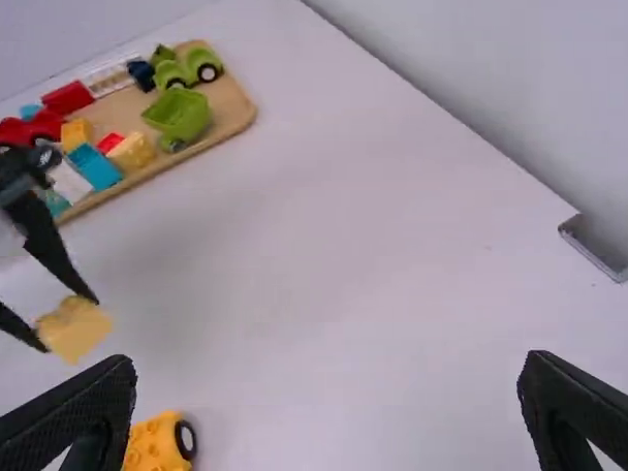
### Scrolling through this picture from its upper end, which of the yellow vehicle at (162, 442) or the block at (70, 331) do you come across first?
A. the block B. the yellow vehicle
A

### If this photo were mirrored left to right, would the yellow vehicle end up on the right half?
A. yes B. no
A

